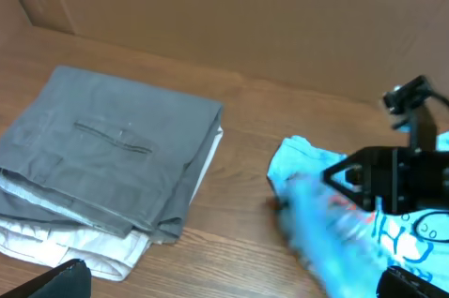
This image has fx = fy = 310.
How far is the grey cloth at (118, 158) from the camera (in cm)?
42.7
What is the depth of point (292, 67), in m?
0.628
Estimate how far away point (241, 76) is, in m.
0.661
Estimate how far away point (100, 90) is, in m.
0.478
